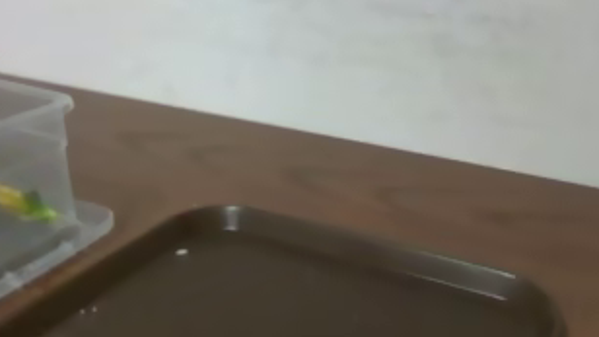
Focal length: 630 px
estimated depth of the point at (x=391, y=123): 66 centimetres
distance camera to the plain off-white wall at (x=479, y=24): 58 centimetres
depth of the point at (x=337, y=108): 69 centimetres
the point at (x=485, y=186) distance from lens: 58 centimetres
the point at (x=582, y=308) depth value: 40 centimetres
